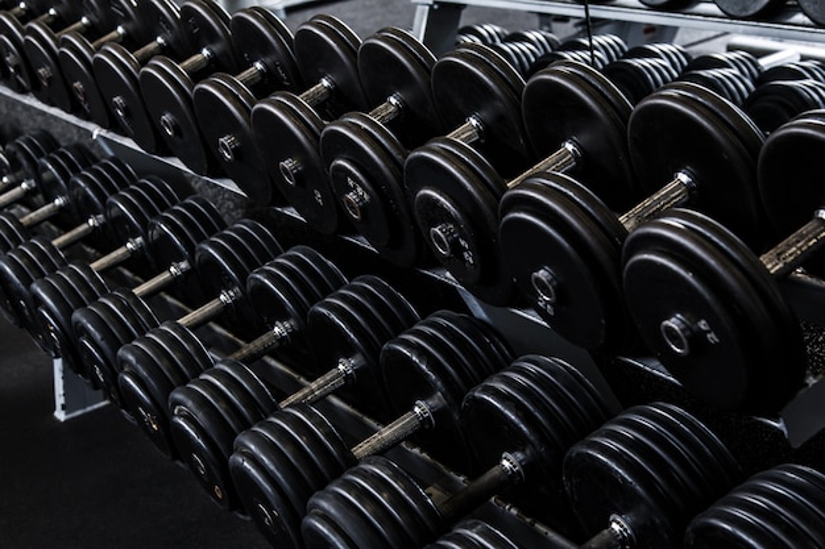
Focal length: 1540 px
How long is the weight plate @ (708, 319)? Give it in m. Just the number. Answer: 0.2
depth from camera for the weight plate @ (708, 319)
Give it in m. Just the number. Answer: 1.6
